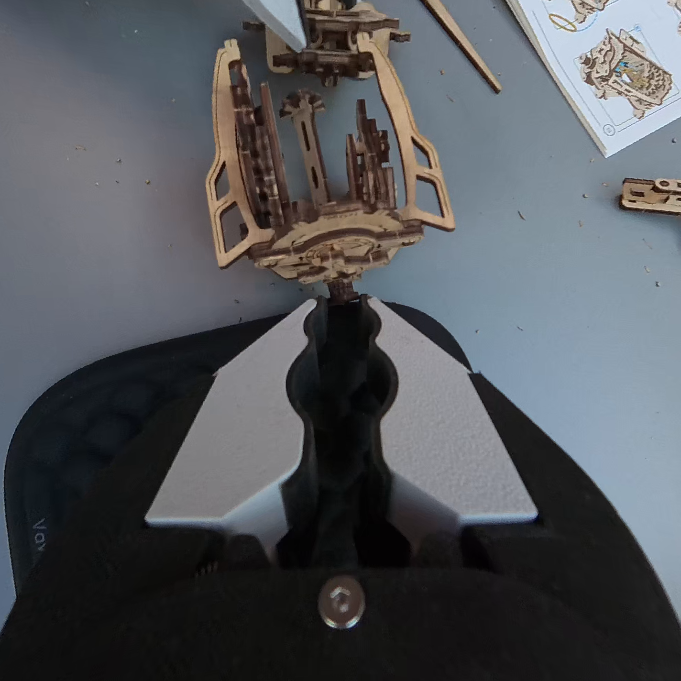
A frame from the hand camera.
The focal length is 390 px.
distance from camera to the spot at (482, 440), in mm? It's roughly 78 mm from the lens.
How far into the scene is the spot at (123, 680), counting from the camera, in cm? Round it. The depth is 5 cm.
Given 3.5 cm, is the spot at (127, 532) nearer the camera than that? no
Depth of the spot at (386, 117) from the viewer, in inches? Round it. I'd estimate 7 in.
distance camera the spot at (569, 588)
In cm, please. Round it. Roughly 6 cm from the viewpoint.
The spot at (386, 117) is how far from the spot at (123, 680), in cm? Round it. Estimated: 21 cm.
